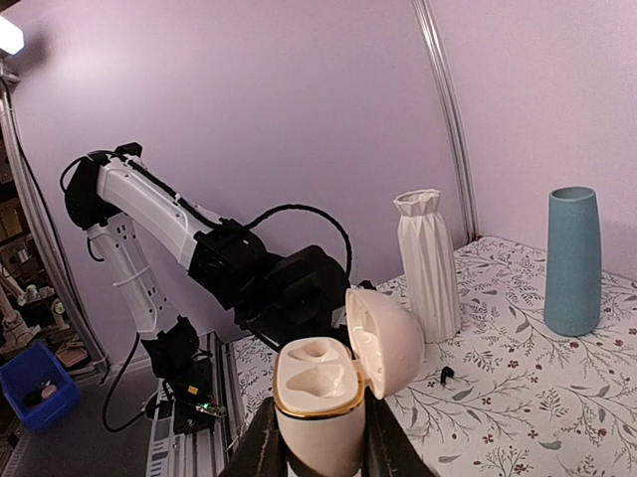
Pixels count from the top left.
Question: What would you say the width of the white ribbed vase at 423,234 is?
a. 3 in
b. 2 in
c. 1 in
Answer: a

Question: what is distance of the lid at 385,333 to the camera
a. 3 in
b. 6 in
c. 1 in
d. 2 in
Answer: a

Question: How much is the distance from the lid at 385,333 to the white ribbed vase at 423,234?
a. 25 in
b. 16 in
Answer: b

